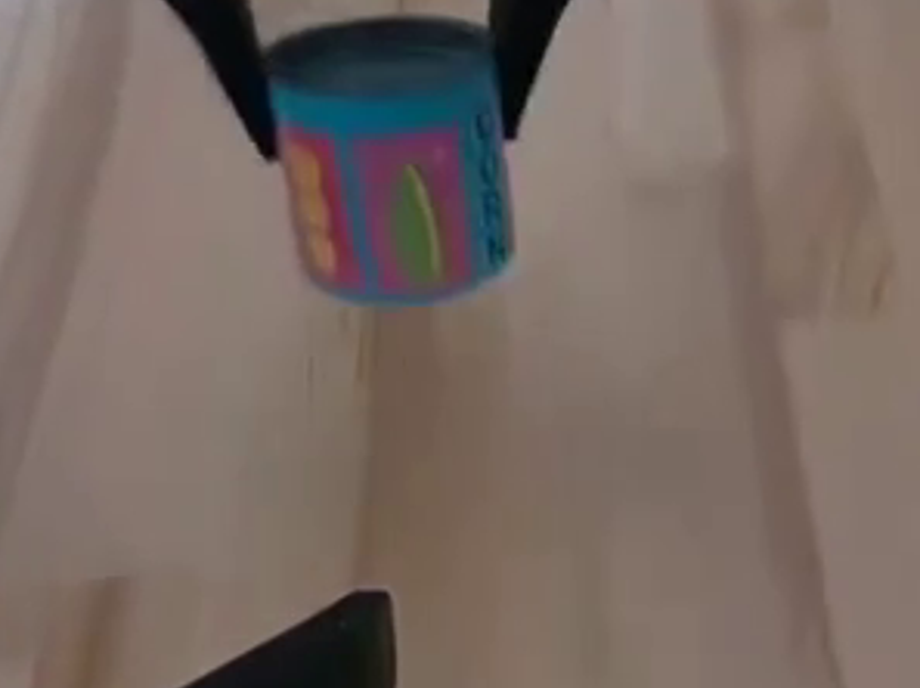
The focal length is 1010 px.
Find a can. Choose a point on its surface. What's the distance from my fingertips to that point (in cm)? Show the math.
Where the fingertips would meet: at (700, 653), depth ≈ 11.0 cm
Can: at (385, 82), depth ≈ 24.1 cm
Forward = object depth − fingertip depth = 24.1 − 11.0 = 13.1 cm
Right of the fingertips ≈ -6.4 cm
Down from the fingertips ≈ -11.5 cm
Distance = √(forward² + right² + down²) = √(13.1² + (-6.4)² + (-11.5)²) = 18.6 cm
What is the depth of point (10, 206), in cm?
38.0
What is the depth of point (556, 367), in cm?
33.8
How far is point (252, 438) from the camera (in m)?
0.326
